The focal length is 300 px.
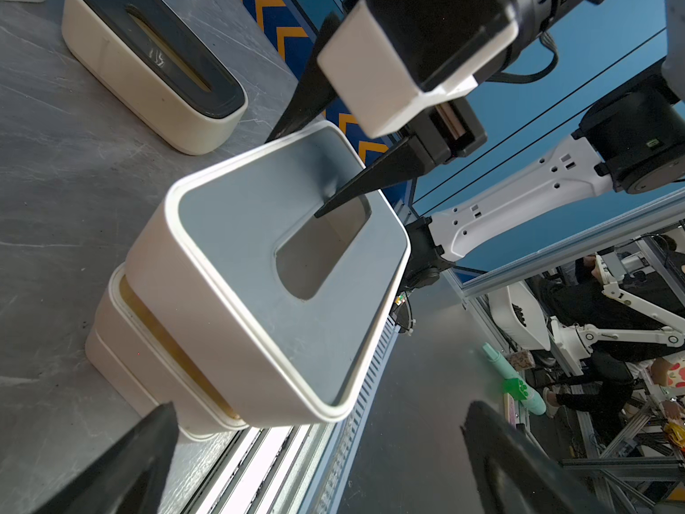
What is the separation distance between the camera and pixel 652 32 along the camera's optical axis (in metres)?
0.509

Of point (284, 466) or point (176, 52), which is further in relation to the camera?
point (176, 52)

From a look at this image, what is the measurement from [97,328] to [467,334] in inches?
28.73

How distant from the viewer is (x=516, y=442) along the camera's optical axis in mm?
83

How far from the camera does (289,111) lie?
17.6cm

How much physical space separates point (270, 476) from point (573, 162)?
1.501 feet

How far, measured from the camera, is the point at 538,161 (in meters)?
0.386

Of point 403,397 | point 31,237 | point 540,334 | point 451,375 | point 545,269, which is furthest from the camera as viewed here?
point 540,334

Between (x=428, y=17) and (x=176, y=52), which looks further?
(x=176, y=52)

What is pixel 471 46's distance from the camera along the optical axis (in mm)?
76

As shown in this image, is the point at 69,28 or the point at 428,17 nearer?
the point at 428,17

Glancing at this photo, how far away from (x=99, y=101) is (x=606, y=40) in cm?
78.0

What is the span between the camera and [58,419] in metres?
0.208

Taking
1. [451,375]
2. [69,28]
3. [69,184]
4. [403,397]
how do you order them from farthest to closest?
[451,375] → [403,397] → [69,28] → [69,184]

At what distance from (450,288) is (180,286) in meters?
0.753

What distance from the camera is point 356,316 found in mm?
173

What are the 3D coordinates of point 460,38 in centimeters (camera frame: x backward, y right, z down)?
(-7.6, 2.9, -5.1)

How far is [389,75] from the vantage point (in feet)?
0.281

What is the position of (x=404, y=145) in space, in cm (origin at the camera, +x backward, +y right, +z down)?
(-15.8, 3.2, -5.5)

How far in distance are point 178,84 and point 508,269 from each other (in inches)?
29.65

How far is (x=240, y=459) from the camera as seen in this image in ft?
0.934

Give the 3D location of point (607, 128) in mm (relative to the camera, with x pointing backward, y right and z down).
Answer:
(-341, 286, -131)

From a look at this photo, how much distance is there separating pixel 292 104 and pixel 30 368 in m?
0.258
